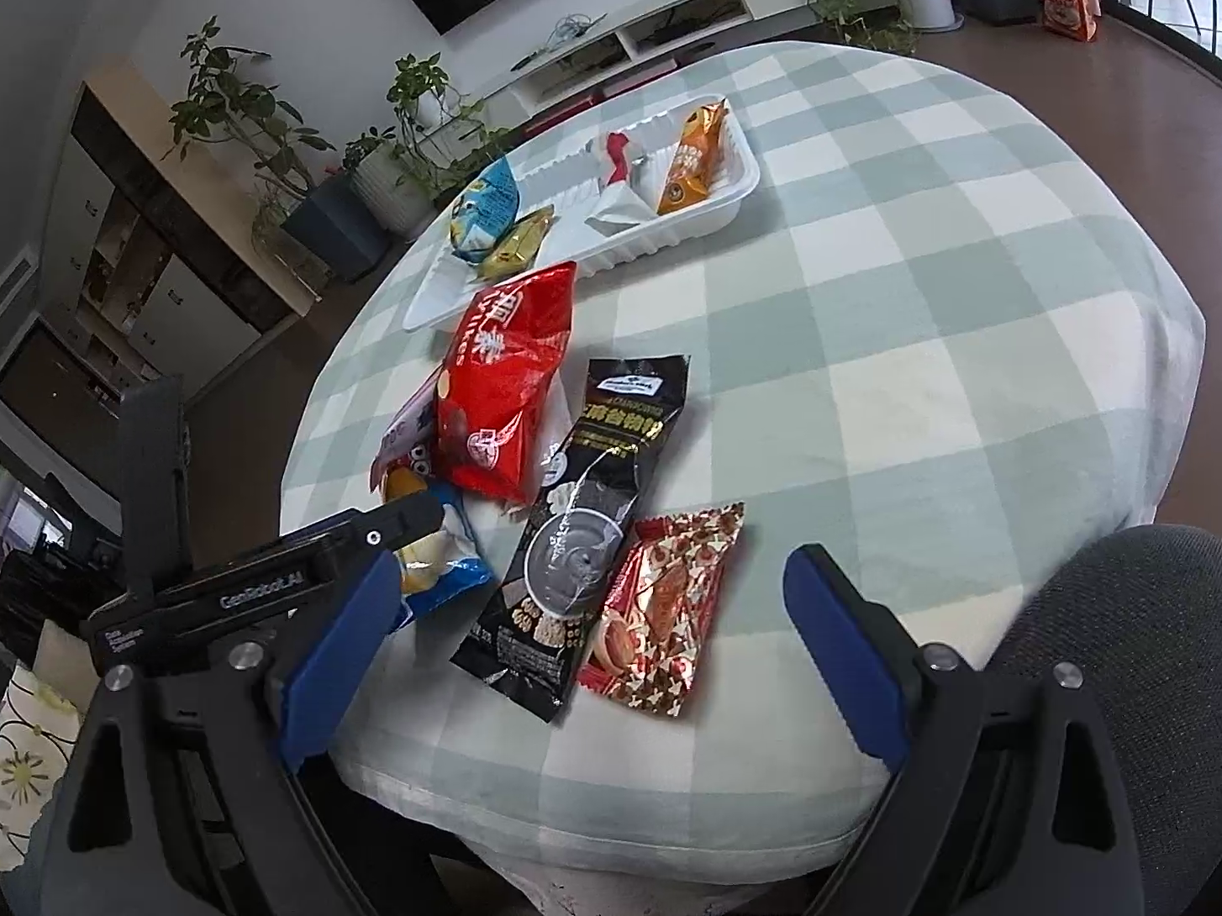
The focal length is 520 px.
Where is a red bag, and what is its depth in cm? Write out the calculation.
Location: (510, 342)
Edge pixels: (473, 490), (522, 276)
Apparent span = sqrt((522 - 473)^2 + (490 - 276)^2) = 220 px
True span ≈ 10.6 cm
Distance from the camera = focal length * true span / apparent span = 520 * 10.6 / 220 = 25.1 cm
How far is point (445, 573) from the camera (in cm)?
21.4
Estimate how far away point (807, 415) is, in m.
0.19
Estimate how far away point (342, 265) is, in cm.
249.7
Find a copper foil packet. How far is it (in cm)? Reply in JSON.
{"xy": [650, 634], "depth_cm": 15.9}
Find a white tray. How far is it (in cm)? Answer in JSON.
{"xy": [566, 182], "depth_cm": 45.2}
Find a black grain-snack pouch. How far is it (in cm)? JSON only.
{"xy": [524, 645], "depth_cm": 17.3}
